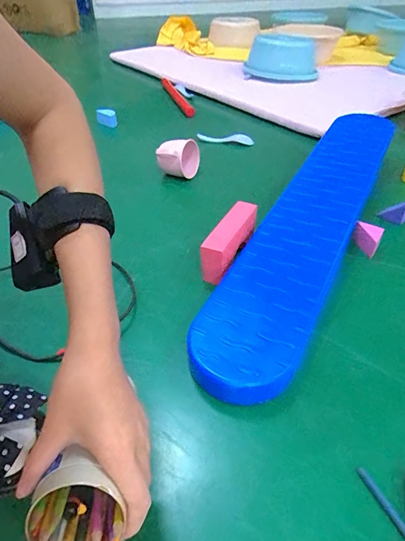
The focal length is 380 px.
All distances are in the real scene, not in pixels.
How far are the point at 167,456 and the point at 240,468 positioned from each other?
0.07 metres

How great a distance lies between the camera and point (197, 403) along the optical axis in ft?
1.44

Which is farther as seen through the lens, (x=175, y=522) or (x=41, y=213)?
(x=175, y=522)

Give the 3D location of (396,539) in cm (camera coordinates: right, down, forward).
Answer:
(17.0, 23.5, 33.2)

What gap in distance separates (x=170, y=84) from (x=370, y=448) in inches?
52.06

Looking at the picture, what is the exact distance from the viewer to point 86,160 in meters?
0.29

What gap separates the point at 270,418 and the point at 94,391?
0.24 m

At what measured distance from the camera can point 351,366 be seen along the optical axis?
18.69 inches

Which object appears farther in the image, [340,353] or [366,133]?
[366,133]

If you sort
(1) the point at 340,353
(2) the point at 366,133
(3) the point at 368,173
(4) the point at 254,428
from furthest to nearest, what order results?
(2) the point at 366,133 > (3) the point at 368,173 > (1) the point at 340,353 > (4) the point at 254,428

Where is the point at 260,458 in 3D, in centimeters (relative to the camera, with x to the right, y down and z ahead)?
(6.0, 19.3, 38.9)

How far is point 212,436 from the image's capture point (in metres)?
0.41

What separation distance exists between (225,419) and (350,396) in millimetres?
149

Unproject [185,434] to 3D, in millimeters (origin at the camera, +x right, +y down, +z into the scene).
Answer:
(-19, 177, 409)

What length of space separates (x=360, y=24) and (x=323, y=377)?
7.036ft

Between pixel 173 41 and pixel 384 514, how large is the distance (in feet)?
6.42

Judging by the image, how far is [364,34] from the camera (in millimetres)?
1811

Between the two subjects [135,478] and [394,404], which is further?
[394,404]

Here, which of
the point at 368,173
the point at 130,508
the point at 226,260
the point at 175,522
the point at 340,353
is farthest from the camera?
the point at 368,173

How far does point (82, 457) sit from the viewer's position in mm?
260

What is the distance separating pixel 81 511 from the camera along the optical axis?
0.26 meters

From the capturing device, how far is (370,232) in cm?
64.7

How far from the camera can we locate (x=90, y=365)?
0.25 m
